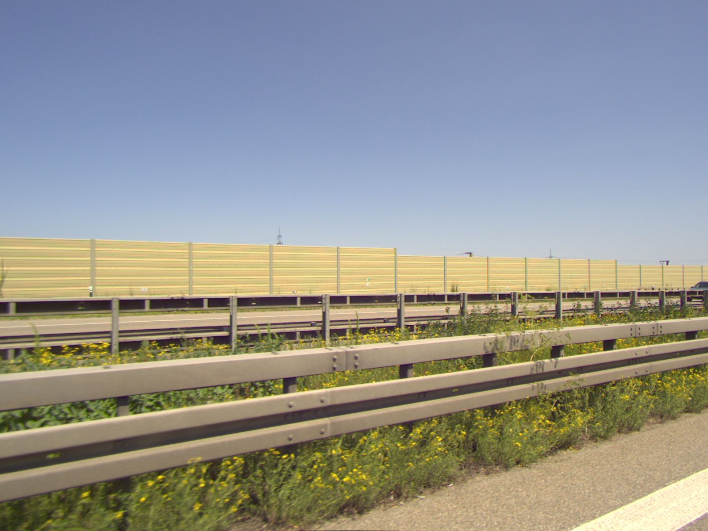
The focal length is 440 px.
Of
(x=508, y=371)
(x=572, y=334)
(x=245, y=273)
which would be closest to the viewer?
(x=508, y=371)

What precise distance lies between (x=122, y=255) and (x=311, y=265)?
1152 cm

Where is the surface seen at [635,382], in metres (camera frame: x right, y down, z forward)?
(3.22, 1.28, 4.99)

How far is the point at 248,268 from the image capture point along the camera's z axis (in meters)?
27.6

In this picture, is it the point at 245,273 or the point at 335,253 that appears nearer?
the point at 245,273

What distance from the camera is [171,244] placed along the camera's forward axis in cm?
2527

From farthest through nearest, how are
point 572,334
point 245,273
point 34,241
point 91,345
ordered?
point 245,273 → point 34,241 → point 91,345 → point 572,334

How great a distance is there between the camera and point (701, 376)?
4959 millimetres

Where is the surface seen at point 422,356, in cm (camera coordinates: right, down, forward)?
(55, 71, 352)

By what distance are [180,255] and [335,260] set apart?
1036 centimetres

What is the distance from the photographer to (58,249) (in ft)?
74.0

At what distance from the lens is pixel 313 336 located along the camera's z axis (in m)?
5.81

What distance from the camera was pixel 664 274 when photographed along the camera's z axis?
54553 mm

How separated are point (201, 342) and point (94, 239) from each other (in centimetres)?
2217

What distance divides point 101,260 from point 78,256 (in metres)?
1.06

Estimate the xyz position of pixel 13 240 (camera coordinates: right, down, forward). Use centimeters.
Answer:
(-1695, -120, 2159)

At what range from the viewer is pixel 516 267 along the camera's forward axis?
133 feet

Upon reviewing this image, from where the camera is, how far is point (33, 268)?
22.0 m

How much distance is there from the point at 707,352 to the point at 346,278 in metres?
26.1

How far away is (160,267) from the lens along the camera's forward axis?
25.0 meters

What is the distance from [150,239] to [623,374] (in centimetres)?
2498

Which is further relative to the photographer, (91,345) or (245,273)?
(245,273)

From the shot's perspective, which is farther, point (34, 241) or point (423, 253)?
point (423, 253)
